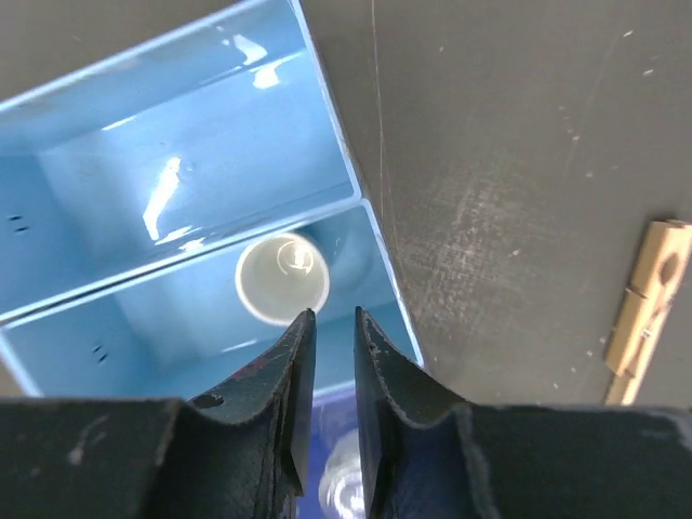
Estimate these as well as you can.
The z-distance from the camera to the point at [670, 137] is 211 mm.
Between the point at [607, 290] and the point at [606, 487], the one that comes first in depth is the point at [606, 487].
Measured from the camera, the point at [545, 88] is 206 mm away.
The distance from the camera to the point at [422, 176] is 222 mm.
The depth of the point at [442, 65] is 205 mm.
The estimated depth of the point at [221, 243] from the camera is 159 mm.
